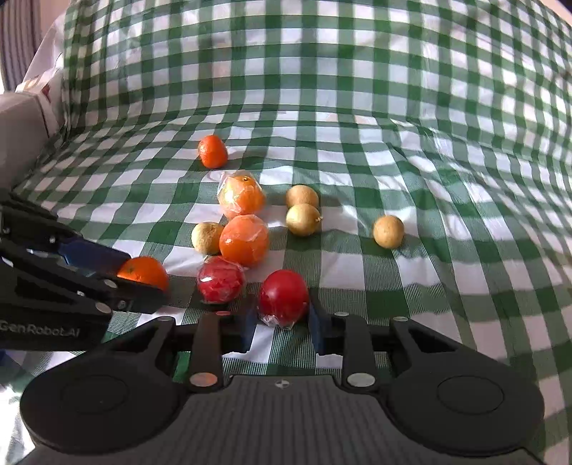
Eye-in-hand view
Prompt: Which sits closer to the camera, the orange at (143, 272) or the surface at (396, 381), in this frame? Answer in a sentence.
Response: The surface at (396, 381) is closest.

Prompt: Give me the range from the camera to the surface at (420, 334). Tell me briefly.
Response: 7.7 centimetres or so.

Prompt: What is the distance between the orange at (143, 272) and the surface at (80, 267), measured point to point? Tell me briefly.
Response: Close to 4.2 centimetres.

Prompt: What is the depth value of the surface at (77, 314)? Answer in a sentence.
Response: I'd say 6.8 centimetres.

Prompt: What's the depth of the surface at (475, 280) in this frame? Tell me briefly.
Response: Approximately 17.1 centimetres.

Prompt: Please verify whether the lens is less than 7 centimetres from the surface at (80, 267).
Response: No

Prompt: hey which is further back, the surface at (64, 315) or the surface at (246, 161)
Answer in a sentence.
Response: The surface at (246, 161) is the more distant one.

